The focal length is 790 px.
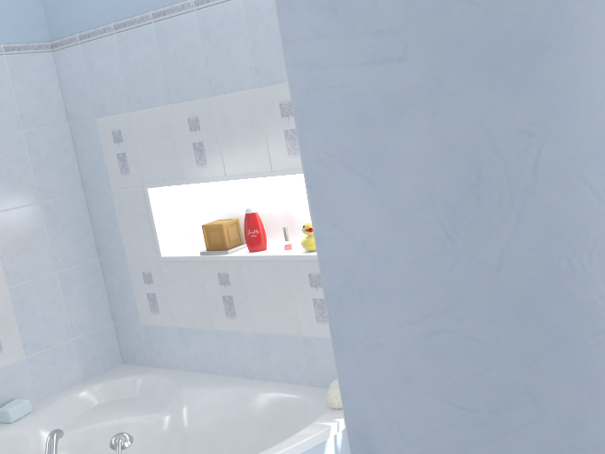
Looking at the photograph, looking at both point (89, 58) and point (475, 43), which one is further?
point (89, 58)

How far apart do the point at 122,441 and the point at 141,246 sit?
122 cm

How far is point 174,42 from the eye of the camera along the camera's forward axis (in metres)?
3.25

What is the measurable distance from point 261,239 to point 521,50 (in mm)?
2980

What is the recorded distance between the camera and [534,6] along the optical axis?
33cm

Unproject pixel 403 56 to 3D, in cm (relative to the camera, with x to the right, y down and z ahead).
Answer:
(5, -8, 38)

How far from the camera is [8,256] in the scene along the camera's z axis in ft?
11.6

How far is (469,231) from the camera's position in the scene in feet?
1.23

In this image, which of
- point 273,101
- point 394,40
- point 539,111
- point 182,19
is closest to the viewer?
point 539,111

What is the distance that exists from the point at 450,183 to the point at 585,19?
9 cm

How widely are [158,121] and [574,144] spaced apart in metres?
3.20

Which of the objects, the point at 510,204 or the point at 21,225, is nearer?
the point at 510,204

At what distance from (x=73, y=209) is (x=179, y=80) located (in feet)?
3.11

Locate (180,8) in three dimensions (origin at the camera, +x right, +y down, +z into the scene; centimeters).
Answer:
(-49, -87, 319)

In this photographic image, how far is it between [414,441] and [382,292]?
0.09 meters

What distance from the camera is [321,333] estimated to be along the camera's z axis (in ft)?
10.2

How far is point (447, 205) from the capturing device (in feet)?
1.24

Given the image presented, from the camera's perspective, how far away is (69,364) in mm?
3757

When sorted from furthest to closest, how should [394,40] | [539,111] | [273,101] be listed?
1. [273,101]
2. [394,40]
3. [539,111]

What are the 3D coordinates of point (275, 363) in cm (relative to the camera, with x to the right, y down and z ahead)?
(-12, 58, 332)

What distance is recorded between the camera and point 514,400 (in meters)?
0.38

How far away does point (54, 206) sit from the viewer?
3730 millimetres

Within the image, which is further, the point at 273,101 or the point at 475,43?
the point at 273,101
